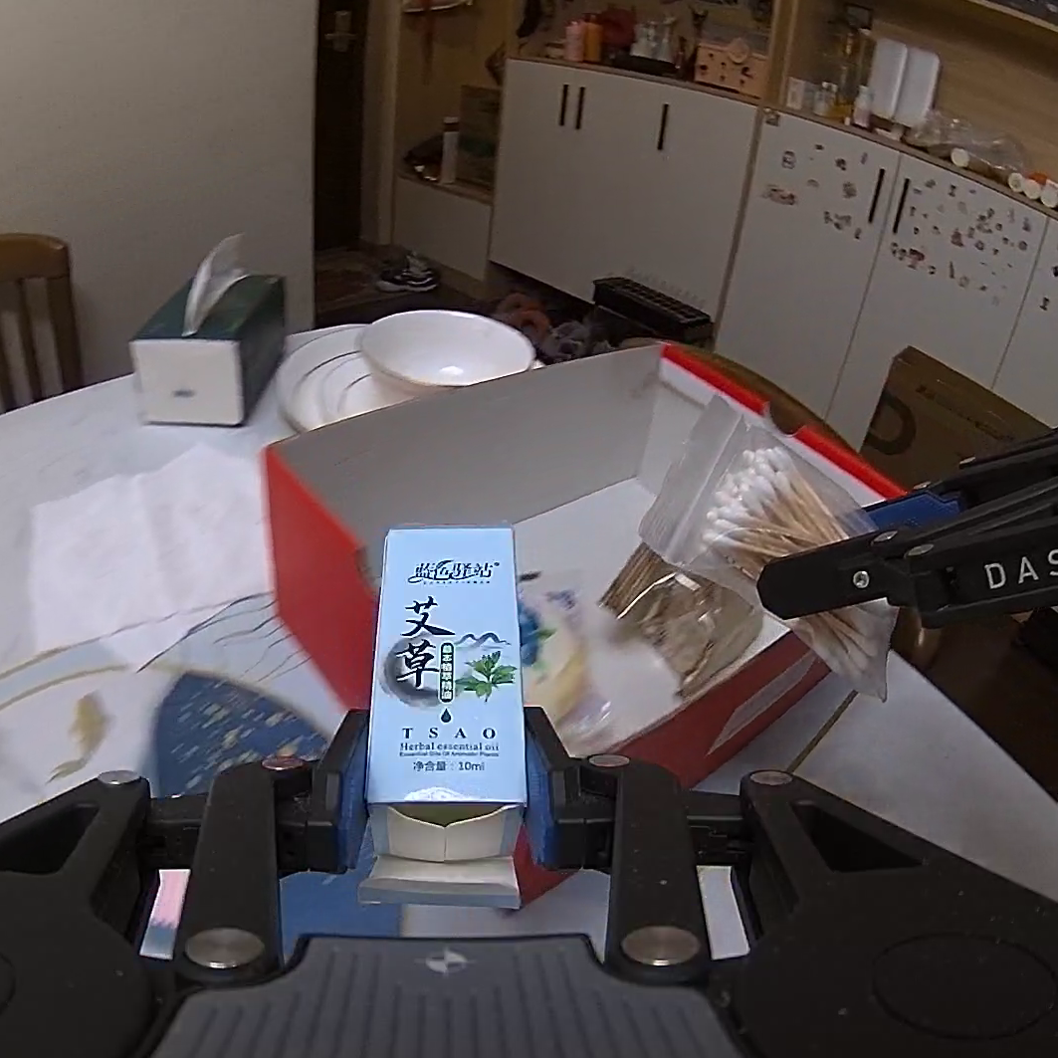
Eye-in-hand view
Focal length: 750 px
If the white napkin near <133, 557> were pushed a little toward the right edge of the frame, would it get farther from the centre?
=> no
Which side of the frame should the arm head for if it wants to touch the white napkin near <133, 557>: right or left?
=> left
